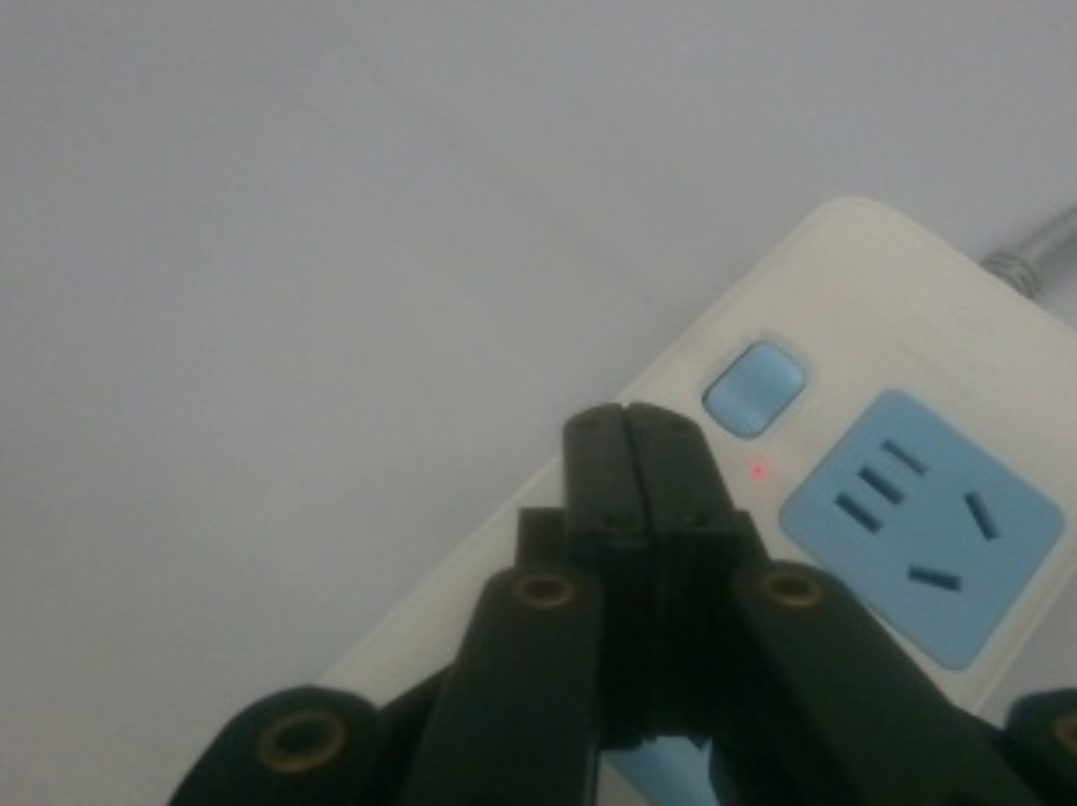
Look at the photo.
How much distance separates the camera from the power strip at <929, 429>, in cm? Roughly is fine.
12 centimeters
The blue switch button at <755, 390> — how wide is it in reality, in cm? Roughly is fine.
1 centimeter
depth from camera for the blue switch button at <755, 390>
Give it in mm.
126 millimeters
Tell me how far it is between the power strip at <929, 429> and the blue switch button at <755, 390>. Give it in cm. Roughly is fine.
3 centimeters
